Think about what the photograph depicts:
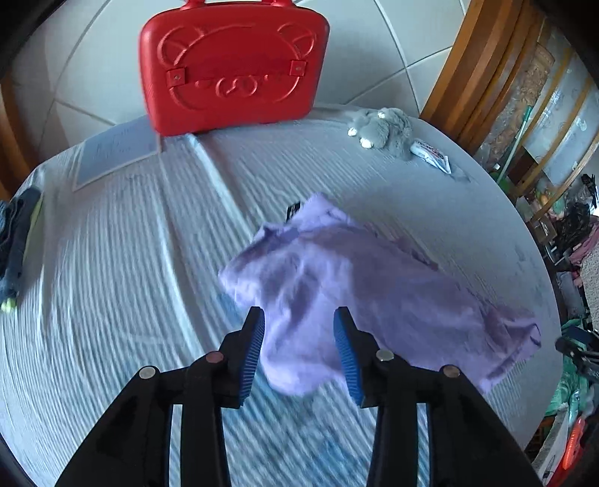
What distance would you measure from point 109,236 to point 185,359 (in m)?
0.188

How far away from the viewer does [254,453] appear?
0.148 meters

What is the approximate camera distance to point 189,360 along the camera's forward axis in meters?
0.181

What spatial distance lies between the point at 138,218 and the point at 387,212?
1.121 feet

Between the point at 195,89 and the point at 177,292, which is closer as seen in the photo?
the point at 177,292

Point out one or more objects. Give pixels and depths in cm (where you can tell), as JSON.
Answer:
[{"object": "pale ribbed bedspread", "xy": [112, 281], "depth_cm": 20.0}, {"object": "crumpled lilac cotton garment", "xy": [348, 285]}]

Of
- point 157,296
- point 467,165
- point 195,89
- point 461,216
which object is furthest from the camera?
point 467,165

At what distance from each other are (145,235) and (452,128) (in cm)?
113.7

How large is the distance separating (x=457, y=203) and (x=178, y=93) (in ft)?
1.715

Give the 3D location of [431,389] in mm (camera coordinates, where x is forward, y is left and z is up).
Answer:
(62, -48, -47)

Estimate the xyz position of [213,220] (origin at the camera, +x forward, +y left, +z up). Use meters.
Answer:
(0.259, 0.099, 0.042)

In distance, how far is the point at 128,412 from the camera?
0.048 m

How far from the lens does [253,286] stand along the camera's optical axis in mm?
186

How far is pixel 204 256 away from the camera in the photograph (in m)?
0.236

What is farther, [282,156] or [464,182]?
[464,182]

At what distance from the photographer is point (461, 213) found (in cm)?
35.8

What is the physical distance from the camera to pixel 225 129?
0.357 m

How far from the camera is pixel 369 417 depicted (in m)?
0.178
